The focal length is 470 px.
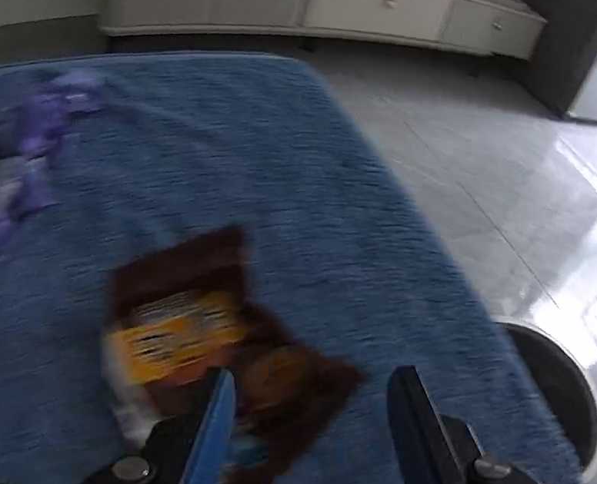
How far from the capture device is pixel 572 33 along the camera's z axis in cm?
170.2

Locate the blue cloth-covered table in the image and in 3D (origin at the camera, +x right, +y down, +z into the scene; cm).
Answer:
[241, 138], at (-4.0, -7.2, 32.4)

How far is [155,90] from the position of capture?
0.347m

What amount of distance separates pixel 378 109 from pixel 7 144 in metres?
1.341

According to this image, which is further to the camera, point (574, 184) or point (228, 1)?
point (574, 184)

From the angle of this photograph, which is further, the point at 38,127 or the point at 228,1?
the point at 228,1

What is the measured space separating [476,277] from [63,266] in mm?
945

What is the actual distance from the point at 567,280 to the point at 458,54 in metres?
1.458

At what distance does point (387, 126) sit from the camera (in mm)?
1394

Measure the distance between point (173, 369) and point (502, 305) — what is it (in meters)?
0.925

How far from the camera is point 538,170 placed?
4.787ft

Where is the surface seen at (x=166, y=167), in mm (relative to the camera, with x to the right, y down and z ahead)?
(-82, -46, 284)

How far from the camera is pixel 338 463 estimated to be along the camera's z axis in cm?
17.7

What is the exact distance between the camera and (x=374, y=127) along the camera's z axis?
4.522ft

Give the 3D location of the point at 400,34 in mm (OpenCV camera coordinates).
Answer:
(384, -793, 1652)

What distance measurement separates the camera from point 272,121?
348 mm

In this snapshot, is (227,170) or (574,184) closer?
(227,170)

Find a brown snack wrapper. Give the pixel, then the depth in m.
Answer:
(203, 330), 0.201 m

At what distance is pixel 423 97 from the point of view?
163.2 centimetres
